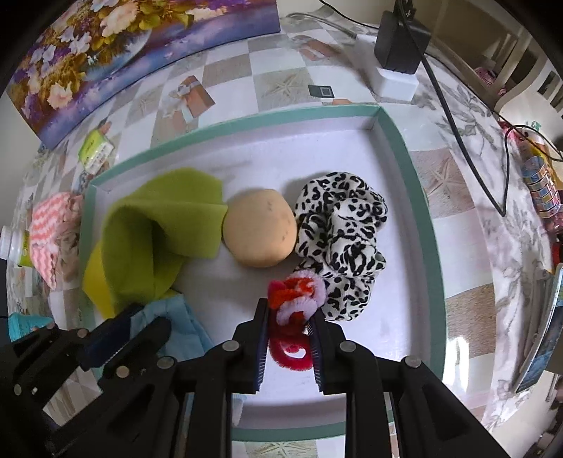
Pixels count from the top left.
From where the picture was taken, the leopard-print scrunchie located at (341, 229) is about 11.0 cm away.
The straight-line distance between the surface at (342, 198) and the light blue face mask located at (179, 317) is 12.1 cm.
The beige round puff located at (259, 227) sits 13.0 cm from the camera.
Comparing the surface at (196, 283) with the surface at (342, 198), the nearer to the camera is the surface at (342, 198).
